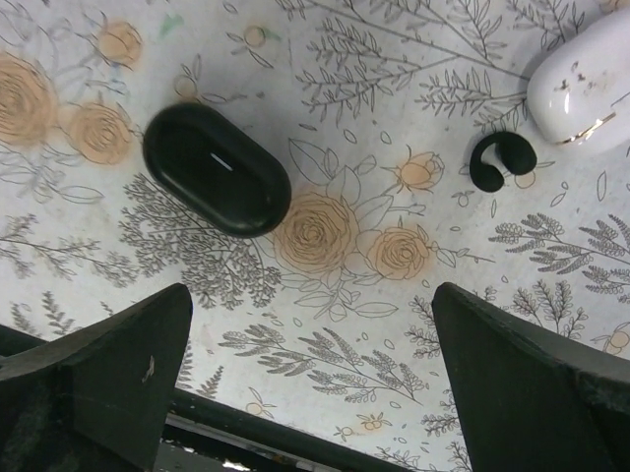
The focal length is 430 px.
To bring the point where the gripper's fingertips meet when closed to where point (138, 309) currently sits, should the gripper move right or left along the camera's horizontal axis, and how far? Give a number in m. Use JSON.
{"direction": "left", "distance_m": 0.047}

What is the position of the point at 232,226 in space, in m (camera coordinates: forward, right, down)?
(0.179, -0.035, -0.004)

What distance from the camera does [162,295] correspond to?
0.129m

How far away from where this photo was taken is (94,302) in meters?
0.214

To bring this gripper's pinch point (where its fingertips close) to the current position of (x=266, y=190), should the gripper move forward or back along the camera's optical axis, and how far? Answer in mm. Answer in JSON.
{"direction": "forward", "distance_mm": 25}

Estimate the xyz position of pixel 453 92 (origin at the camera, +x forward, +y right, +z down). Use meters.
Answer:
(0.181, 0.059, -0.061)

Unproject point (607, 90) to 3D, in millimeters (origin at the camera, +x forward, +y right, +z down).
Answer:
(156, 108, -53)

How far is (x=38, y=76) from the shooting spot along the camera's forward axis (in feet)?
0.604

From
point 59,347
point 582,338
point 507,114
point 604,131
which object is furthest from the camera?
point 582,338

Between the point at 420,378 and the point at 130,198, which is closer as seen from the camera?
the point at 130,198

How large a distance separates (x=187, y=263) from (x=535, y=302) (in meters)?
0.171

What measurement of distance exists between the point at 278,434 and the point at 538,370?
0.187m

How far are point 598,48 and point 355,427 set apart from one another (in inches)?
8.09

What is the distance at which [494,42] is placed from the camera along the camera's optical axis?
175 mm

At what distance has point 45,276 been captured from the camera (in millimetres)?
211

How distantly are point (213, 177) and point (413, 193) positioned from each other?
0.291 ft

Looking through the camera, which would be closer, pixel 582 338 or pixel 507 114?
pixel 507 114

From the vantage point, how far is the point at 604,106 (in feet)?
0.517

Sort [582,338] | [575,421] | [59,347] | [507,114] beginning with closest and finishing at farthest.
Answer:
[575,421]
[59,347]
[507,114]
[582,338]

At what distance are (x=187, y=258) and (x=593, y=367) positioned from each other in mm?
172

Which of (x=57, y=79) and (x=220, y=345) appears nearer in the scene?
(x=57, y=79)

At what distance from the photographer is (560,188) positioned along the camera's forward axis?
0.191 meters

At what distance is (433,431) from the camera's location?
230mm

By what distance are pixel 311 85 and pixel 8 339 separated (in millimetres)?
205

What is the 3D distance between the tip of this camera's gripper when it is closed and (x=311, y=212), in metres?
0.057

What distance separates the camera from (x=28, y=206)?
0.201 meters

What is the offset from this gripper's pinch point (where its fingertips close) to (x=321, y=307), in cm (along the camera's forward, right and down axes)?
(6.2, 0.4, 1.5)
